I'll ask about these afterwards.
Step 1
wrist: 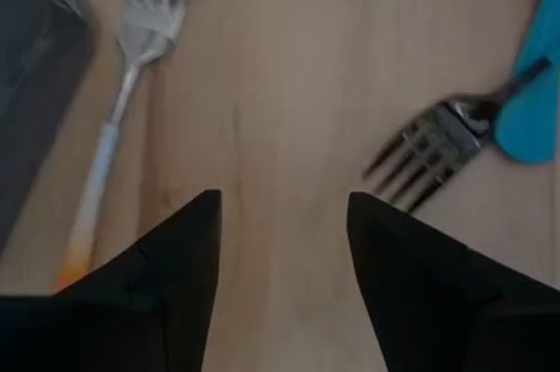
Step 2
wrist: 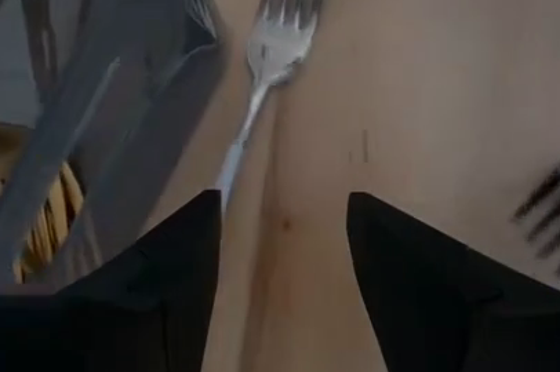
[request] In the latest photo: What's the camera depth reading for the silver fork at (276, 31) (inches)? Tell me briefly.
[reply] The silver fork at (276, 31) sits about 6 inches away.
